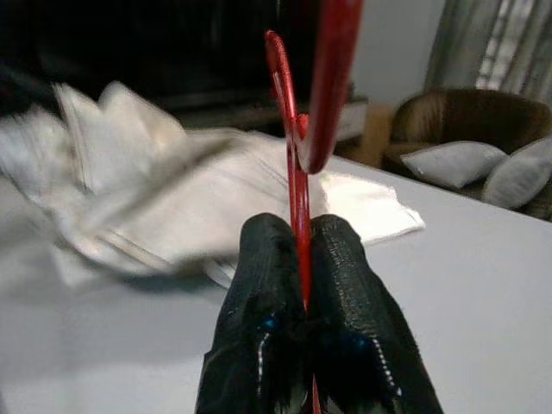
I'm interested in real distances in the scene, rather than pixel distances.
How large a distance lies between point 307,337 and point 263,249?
20mm

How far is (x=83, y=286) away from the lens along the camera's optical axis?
374mm

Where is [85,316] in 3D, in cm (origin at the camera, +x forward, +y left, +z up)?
(33.9, 18.5, -10.6)

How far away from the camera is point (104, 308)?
1.141 feet

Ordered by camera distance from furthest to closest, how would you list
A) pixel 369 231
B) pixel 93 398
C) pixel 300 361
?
pixel 369 231, pixel 93 398, pixel 300 361

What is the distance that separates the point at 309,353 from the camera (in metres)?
0.063

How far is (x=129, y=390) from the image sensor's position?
0.278m

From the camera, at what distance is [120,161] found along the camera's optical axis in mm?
320

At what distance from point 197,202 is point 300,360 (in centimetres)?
27.6

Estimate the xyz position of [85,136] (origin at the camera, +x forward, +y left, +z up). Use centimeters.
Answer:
(31.7, 17.3, 6.3)

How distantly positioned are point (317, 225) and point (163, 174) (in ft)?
0.907

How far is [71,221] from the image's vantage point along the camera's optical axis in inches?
12.25

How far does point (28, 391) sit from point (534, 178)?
1.346 m

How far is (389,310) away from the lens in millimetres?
63

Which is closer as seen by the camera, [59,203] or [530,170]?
[59,203]

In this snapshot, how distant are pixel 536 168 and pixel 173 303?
4.025ft

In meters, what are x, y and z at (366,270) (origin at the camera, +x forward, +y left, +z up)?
(0.071, -0.018, -0.013)

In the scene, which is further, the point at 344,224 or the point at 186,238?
the point at 186,238

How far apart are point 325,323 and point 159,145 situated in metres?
0.307

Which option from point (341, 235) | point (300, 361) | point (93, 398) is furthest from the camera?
point (93, 398)

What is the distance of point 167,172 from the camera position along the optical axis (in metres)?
0.335

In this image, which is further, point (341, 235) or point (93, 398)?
point (93, 398)

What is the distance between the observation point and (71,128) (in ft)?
1.047
